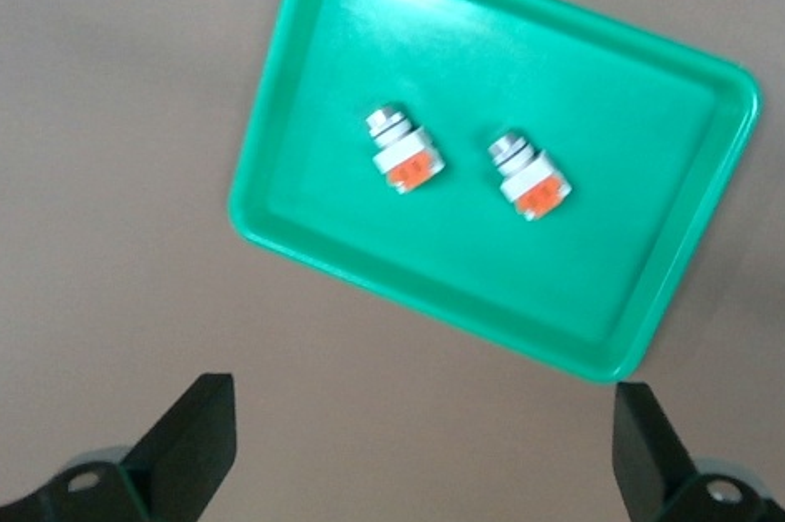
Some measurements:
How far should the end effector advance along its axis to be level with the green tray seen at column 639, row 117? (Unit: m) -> about 0.307 m
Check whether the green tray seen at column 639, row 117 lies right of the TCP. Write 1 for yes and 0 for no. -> 1
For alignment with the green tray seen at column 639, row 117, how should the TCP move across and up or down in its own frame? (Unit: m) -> right by 0.134 m; up by 0.077 m
